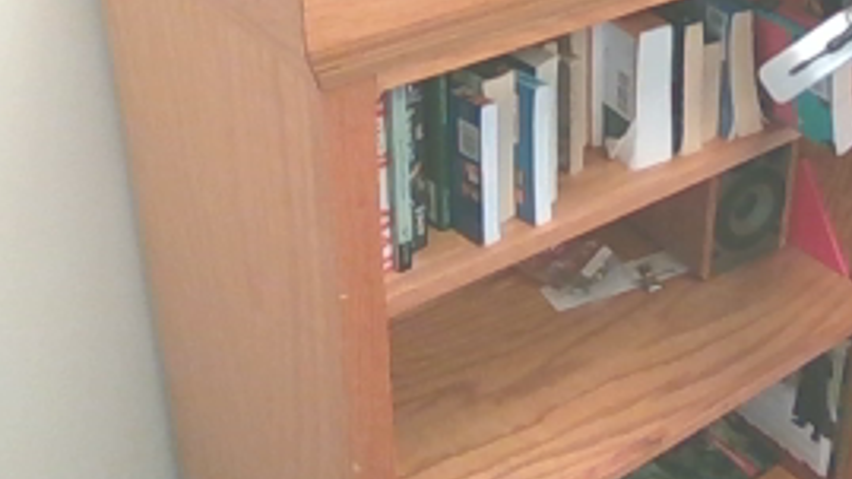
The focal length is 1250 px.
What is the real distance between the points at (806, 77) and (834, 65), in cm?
2.6
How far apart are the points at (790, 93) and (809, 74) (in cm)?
3.2
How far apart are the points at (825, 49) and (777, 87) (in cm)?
7.0
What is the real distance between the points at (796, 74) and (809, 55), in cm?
2.2
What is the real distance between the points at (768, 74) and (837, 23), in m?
0.073
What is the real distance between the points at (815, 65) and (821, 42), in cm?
1.8
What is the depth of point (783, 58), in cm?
101.9
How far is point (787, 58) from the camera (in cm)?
101.6
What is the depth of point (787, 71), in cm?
102.2
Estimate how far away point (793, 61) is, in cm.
101.2
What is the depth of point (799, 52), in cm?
100.5
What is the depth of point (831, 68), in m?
1.000
